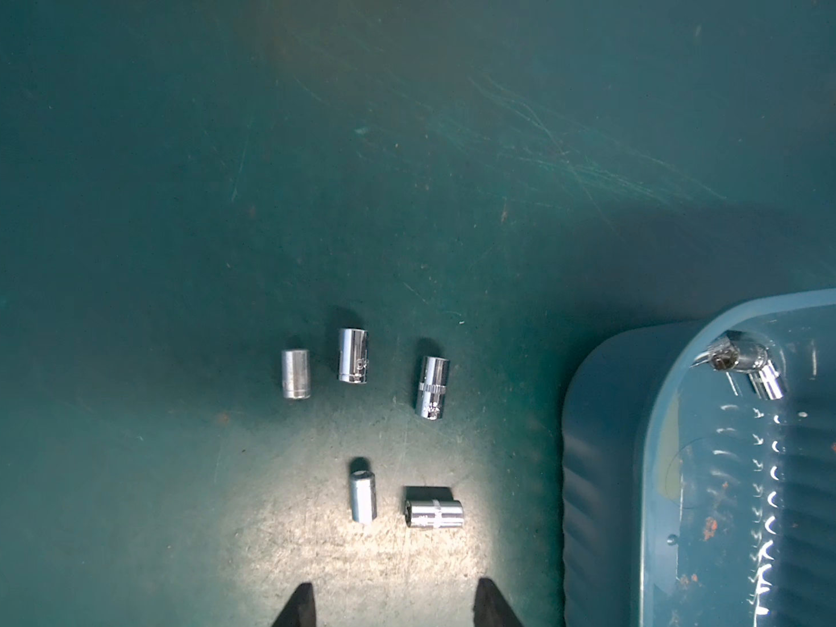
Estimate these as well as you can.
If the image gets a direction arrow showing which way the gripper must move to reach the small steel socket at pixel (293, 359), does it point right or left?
left

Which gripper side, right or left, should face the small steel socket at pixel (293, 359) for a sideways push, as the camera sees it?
left

